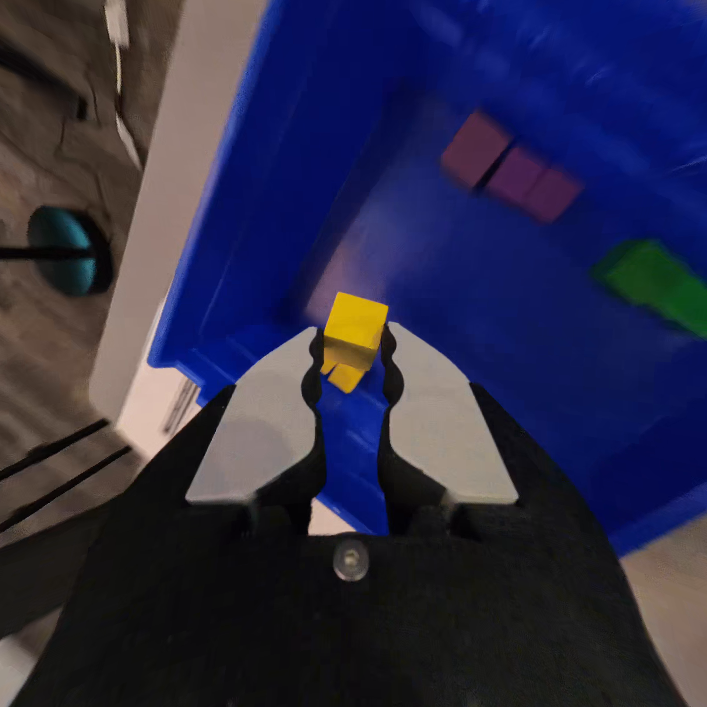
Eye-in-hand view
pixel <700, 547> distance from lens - 21.3 centimetres
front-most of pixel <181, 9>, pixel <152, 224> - pixel <152, 224>
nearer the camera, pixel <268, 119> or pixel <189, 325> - pixel <268, 119>
